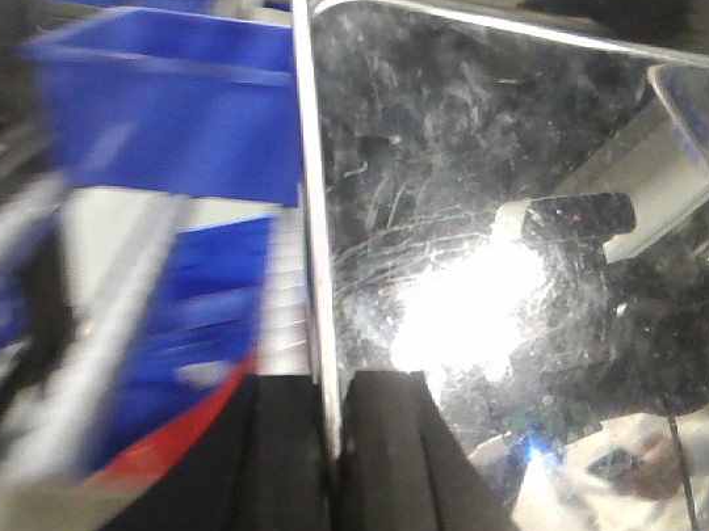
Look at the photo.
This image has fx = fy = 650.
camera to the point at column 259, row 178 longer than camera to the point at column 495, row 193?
Yes
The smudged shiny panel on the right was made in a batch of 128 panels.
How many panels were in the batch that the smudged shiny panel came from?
There were 128 panels in the batch.
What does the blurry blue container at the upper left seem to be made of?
It seems to be made of plastic.
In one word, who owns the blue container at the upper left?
Unknown
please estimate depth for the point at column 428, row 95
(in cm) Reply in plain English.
The point at column 428, row 95 has a depth from the camera of 22.4 cm.
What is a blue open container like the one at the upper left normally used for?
It is normally used for storing or carrying things.
